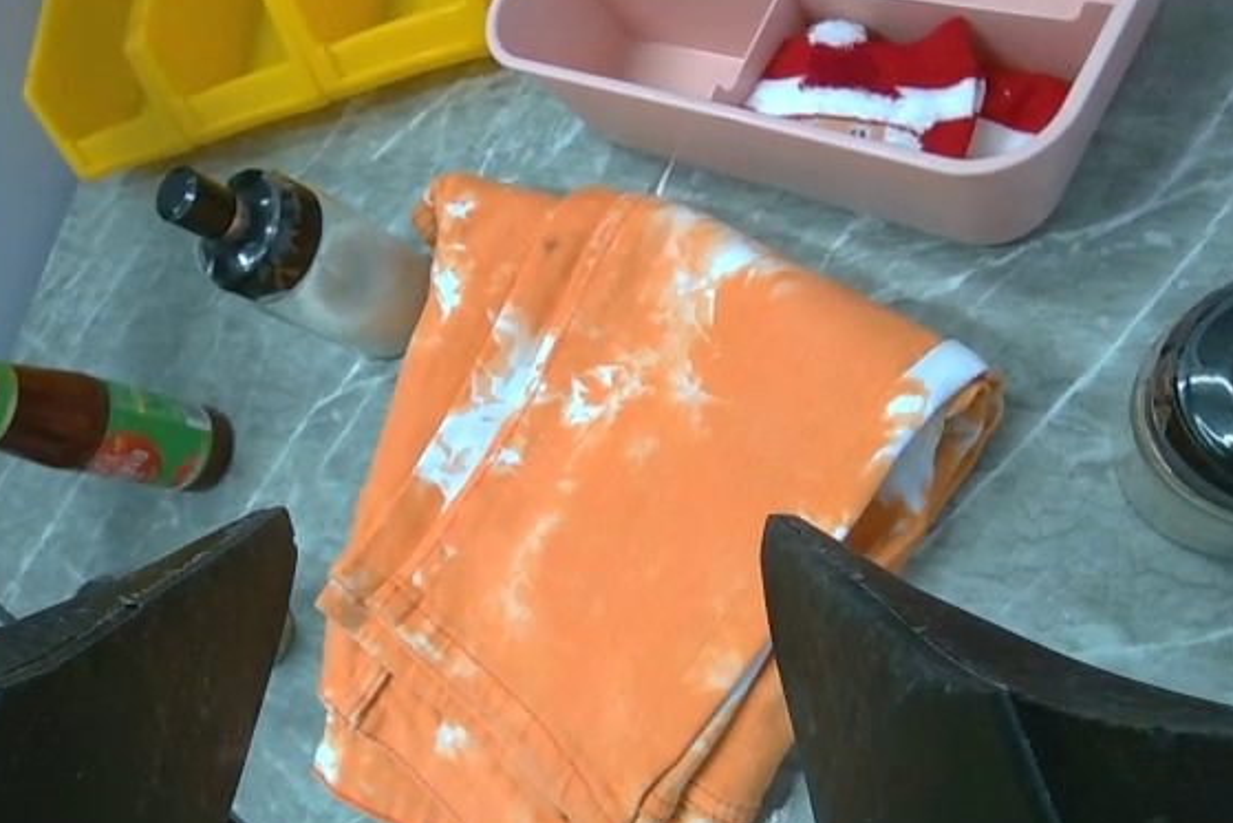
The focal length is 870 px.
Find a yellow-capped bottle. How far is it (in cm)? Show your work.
Position in the image: (67, 420)
Edges: (21, 458), (38, 369)
Size in pixels = √((38 − 21)² + (458 − 369)²) = 91 px
Real size ≈ 4.5 cm
Distance from the camera = focal length × real size ÷ size in pixels = 870 × 4.5 ÷ 91 = 43.0 cm
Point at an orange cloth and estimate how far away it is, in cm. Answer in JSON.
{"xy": [631, 385], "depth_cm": 35.8}
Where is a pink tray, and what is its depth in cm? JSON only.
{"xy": [651, 9], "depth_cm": 39.3}
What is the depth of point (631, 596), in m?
0.34
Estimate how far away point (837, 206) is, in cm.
35.7
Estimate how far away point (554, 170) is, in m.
0.44
